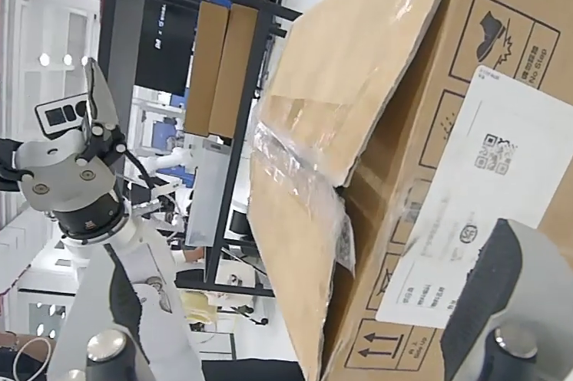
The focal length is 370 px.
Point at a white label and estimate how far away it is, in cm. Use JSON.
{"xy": [514, 140], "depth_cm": 17.4}
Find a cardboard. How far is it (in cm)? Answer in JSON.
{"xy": [213, 17], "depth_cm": 82.7}
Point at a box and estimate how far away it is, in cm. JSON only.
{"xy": [469, 84], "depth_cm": 15.9}
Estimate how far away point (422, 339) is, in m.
0.204
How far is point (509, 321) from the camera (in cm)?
7.4
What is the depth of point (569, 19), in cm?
15.8
